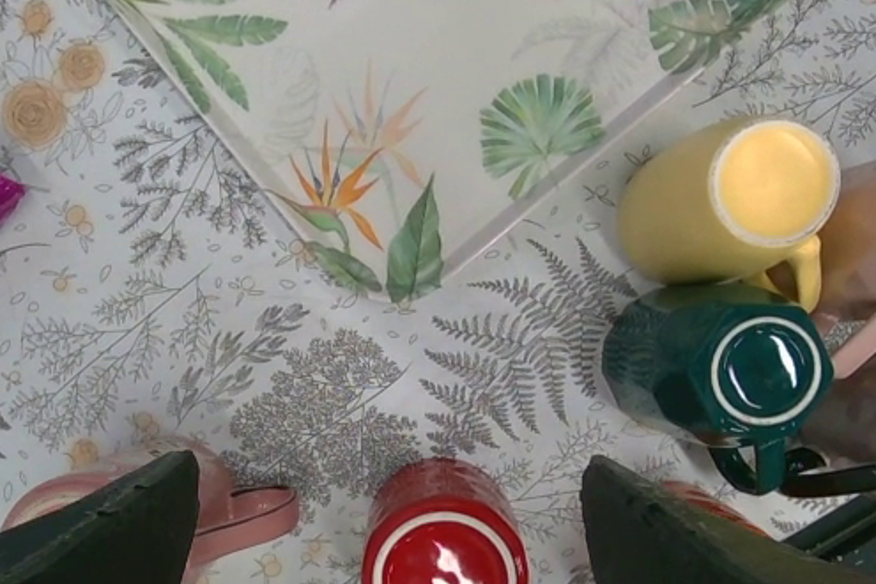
If I tell a helper to swap the green mug at pixel (722, 365) with the red mug at pixel (445, 554), in which direction would they carry the red mug at pixel (445, 554) across the image, left or right? right
If you removed whichever of the red mug at pixel (445, 554) or the green mug at pixel (722, 365) is further right in the image, which would remain? the red mug
